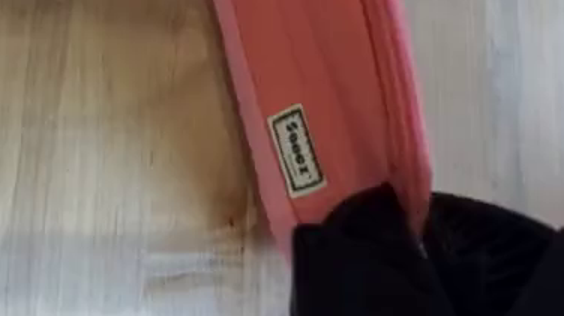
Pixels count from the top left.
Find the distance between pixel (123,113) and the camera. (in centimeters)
26.4 cm.
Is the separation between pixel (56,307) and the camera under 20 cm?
No.
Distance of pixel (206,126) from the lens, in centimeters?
27.3 cm.
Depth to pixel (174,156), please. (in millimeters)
266 mm.
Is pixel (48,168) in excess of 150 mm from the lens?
Yes.
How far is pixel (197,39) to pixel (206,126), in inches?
1.8 in.
